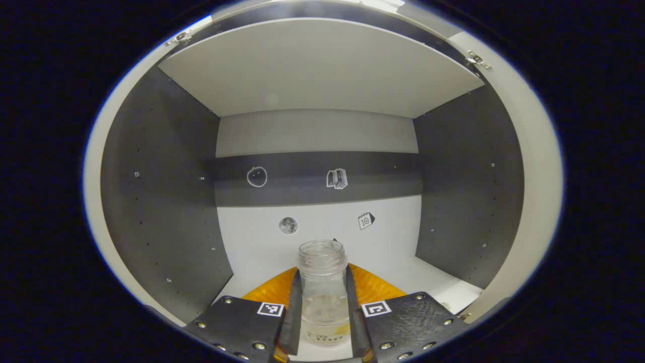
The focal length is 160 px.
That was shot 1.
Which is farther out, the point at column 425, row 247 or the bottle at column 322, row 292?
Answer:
point at column 425, row 247
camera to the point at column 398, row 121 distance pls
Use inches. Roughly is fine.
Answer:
15
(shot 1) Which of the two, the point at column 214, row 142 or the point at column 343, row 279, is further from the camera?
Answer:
point at column 214, row 142
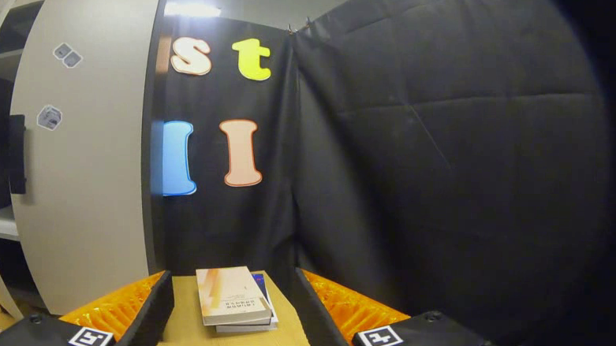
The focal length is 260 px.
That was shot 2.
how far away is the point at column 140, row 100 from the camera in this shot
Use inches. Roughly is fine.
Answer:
12
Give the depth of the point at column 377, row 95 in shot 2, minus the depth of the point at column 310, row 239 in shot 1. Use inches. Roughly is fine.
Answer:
17
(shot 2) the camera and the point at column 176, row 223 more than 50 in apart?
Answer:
No.
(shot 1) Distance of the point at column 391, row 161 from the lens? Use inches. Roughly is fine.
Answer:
15
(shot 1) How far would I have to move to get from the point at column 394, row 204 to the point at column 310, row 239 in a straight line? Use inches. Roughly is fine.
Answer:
9
